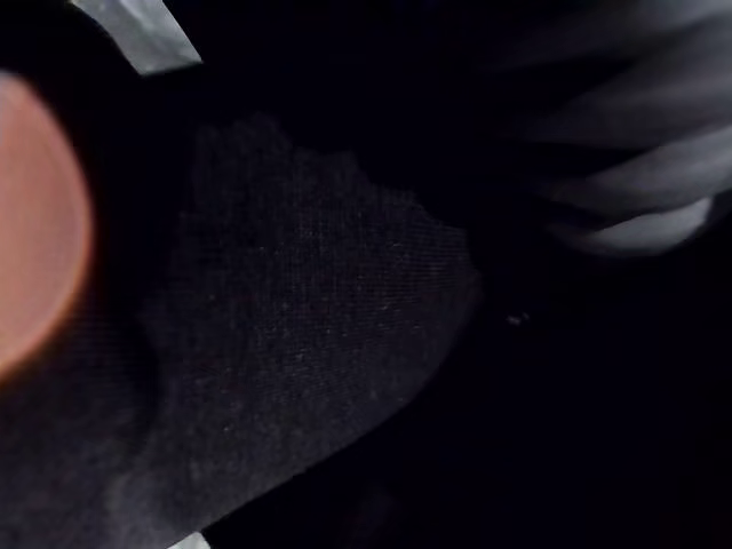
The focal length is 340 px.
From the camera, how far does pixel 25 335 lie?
0.274 ft

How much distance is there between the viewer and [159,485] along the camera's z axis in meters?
0.077

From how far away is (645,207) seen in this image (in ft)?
0.215

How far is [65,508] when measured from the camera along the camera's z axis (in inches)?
2.86

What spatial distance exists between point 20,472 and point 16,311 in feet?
0.134

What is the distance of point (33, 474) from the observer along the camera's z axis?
2.76 inches

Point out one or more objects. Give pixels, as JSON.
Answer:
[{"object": "black cloth garment", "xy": [309, 344]}]

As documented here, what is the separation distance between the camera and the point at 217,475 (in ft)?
0.268

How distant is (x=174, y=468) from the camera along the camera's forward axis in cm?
8.0

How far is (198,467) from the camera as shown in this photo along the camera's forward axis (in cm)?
8.2

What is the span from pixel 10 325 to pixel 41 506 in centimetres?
4.3

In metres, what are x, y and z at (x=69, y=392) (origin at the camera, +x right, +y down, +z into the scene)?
(-0.071, 0.026, 0.079)

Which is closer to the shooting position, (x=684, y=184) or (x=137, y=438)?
(x=684, y=184)

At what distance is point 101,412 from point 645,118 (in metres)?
0.128

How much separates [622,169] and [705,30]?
0.072ft

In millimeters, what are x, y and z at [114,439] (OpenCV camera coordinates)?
(-60, 36, 78)
